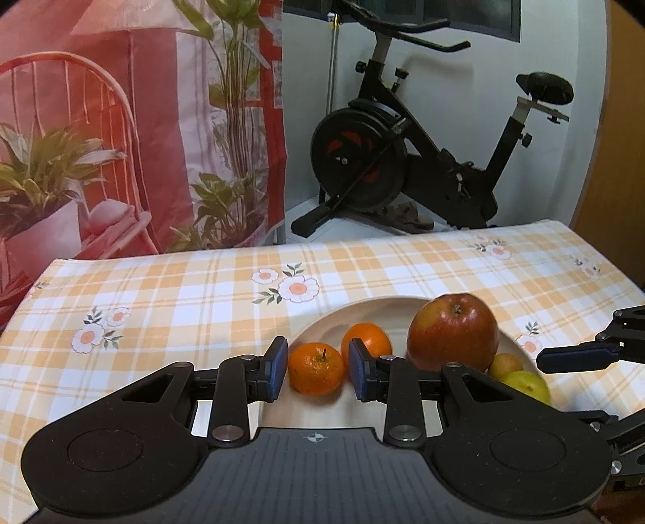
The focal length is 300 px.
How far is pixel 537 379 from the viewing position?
14.5cm

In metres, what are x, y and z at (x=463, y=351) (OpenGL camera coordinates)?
(0.092, -0.049, -0.167)

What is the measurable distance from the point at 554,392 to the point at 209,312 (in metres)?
0.31

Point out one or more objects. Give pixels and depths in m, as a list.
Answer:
- cream plate [323,414]: 0.177 m
- small mandarin [317,368]: 0.176 m

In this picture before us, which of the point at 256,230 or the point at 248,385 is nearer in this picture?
the point at 248,385

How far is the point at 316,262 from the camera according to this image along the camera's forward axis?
12.65 inches

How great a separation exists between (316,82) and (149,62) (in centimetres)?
109.3

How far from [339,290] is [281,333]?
0.246ft

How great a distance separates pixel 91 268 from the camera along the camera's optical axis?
12.17 inches

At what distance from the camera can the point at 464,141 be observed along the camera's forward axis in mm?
1128

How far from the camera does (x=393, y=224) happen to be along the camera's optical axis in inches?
53.25

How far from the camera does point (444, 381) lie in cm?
8.8

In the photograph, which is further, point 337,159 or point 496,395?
point 337,159

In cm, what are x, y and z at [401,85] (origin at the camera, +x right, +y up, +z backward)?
(40.3, 87.8, -117.6)

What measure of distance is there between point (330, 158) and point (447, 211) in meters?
0.56

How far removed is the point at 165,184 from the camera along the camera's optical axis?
531 mm

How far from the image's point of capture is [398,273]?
30.8cm

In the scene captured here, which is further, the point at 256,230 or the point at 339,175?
the point at 339,175
